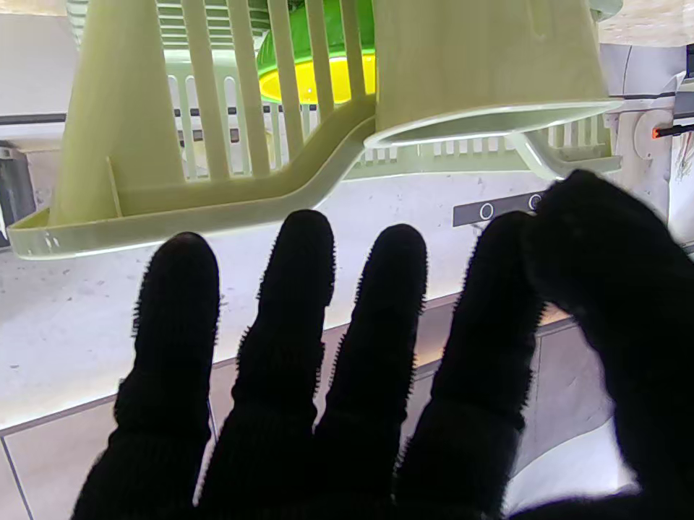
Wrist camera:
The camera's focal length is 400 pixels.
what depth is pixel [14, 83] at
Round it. About 15 in.
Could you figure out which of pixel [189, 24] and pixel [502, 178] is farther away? That would be pixel [502, 178].
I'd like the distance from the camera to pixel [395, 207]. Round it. It's about 24 in away.
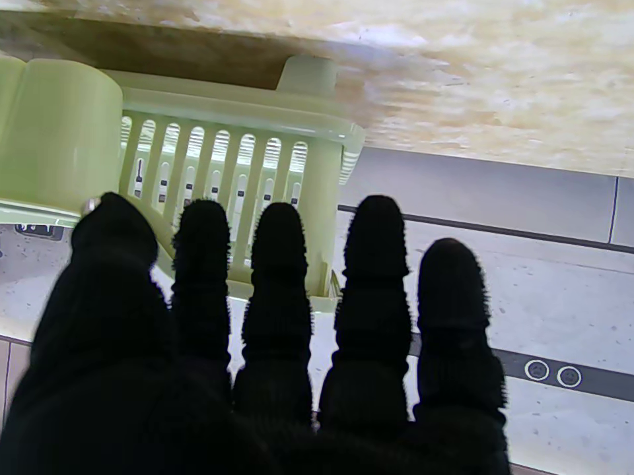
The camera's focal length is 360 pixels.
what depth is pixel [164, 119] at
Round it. About 11 in.
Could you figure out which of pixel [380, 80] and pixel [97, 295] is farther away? That would be pixel [380, 80].
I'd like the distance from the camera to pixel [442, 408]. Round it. It's about 4 in away.
